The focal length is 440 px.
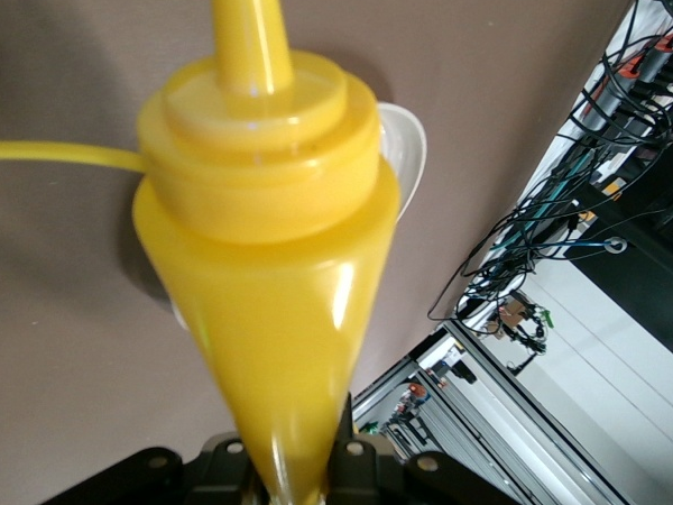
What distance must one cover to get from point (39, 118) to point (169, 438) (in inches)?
16.18

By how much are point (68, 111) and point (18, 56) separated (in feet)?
0.079

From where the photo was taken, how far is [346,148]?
65 mm

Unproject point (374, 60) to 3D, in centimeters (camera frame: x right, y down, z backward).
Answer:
(2.2, -11.0, -24.9)

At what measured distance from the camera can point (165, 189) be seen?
2.51 inches

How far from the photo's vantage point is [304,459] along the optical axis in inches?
4.00

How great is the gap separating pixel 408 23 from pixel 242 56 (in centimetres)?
21.8

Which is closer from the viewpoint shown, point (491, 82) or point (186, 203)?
point (186, 203)

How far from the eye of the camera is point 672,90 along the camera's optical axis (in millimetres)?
607

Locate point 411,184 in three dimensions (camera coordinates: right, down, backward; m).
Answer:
(0.057, -0.052, -0.335)

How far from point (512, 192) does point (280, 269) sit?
0.699 m

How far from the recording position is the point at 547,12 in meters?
0.346

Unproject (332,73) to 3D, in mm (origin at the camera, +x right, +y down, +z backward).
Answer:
(-1, -28, -69)

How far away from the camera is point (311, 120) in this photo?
0.063 m

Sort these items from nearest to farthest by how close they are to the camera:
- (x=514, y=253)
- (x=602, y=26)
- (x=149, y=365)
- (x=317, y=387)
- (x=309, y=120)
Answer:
(x=309, y=120), (x=317, y=387), (x=149, y=365), (x=602, y=26), (x=514, y=253)

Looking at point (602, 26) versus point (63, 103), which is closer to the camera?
point (63, 103)

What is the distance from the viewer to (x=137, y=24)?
154mm

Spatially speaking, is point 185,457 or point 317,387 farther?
point 185,457

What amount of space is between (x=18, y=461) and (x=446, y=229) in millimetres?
514

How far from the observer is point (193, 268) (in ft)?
0.208

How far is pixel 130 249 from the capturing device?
23.0 cm

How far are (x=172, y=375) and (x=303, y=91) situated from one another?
35.4 centimetres

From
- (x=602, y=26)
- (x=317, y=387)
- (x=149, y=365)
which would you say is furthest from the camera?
(x=602, y=26)
